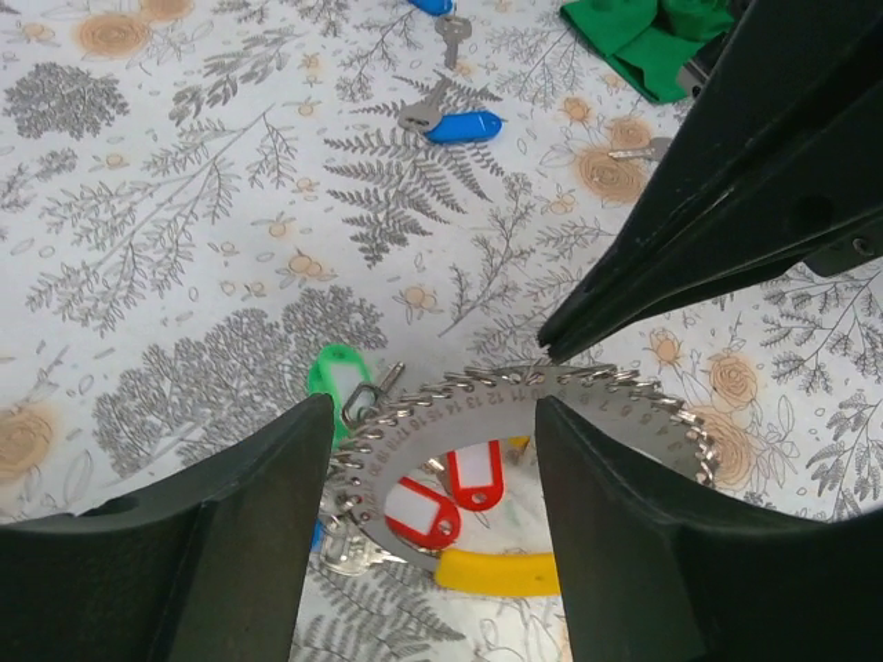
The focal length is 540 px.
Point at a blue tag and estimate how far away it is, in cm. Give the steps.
Pixel: (467, 127)
Edges: (433, 128), (501, 125)
Size in pixels = sqrt((501 - 433)^2 + (128 - 125)^2) = 68 px
Actual size: about 4.2 cm
Depth = focal length * actual size / size in pixels = 540 * 4.2 / 68 = 33.4 cm
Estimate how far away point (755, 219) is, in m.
0.12
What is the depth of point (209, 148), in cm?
29.4
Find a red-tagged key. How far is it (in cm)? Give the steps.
Pixel: (421, 513)
Edges: (410, 541), (435, 491)
Size in pixels = sqrt((435 - 410)^2 + (541 - 491)^2) = 56 px
Actual size: about 2.2 cm
Depth = focal length * actual size / size in pixels = 540 * 2.2 / 56 = 21.2 cm
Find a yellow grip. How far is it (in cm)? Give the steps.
Pixel: (519, 575)
Edges: (496, 594), (498, 556)
Size in pixels = sqrt((498 - 496)^2 + (594 - 556)^2) = 38 px
Actual size: about 1.5 cm
Depth = focal length * actual size / size in pixels = 540 * 1.5 / 38 = 21.3 cm
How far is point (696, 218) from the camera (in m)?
0.13
